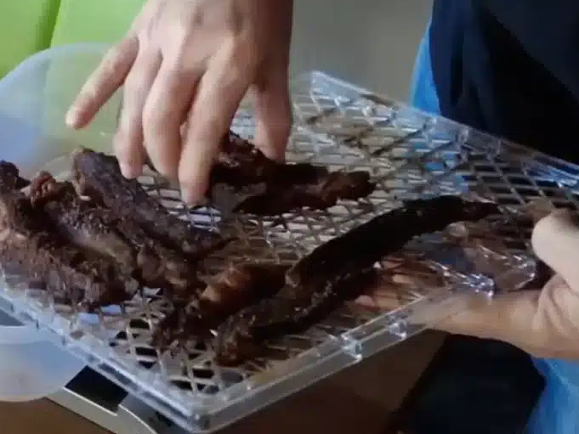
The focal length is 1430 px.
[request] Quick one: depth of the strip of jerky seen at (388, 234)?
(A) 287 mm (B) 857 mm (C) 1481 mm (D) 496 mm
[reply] (B) 857 mm
